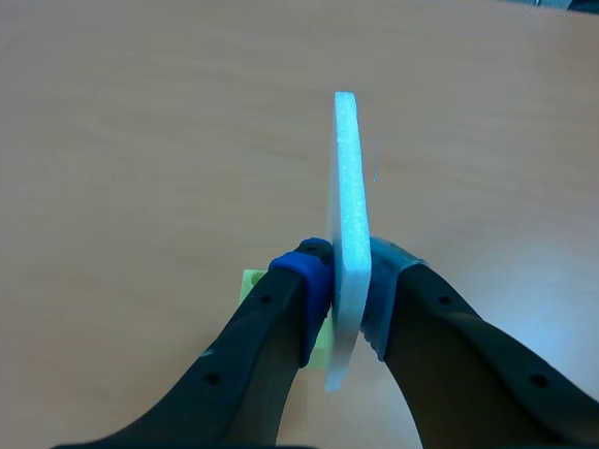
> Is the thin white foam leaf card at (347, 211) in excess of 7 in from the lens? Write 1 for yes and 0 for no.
0
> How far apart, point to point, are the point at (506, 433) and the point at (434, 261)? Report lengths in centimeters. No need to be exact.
~15 cm
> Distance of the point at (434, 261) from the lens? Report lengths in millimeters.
Around 206 mm.
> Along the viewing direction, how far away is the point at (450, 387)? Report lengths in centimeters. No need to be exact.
That's 8 cm.
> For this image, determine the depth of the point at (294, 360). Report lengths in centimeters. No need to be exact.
Close to 10 cm.
